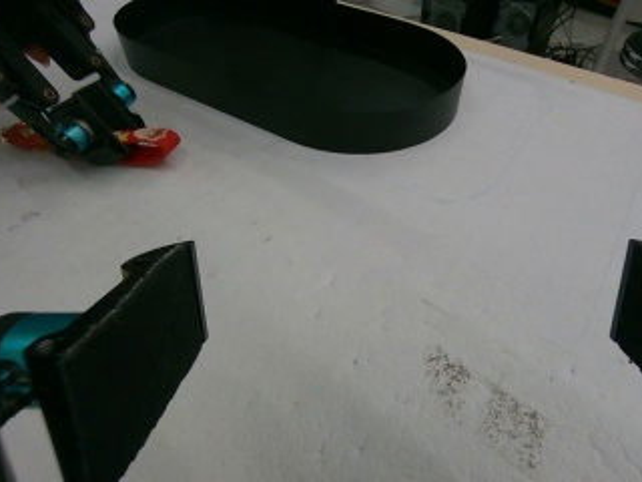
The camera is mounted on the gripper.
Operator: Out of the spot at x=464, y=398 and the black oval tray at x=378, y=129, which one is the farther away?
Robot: The black oval tray at x=378, y=129
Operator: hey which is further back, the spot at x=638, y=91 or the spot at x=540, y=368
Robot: The spot at x=638, y=91
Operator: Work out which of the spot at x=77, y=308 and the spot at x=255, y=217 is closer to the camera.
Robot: The spot at x=77, y=308
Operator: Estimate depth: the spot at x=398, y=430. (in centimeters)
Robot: 15.4 centimetres
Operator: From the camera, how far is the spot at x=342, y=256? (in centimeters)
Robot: 21.3 centimetres
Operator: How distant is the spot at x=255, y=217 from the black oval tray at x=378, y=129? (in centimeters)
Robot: 9.1 centimetres
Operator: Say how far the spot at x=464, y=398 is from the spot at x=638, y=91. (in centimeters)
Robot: 32.9 centimetres
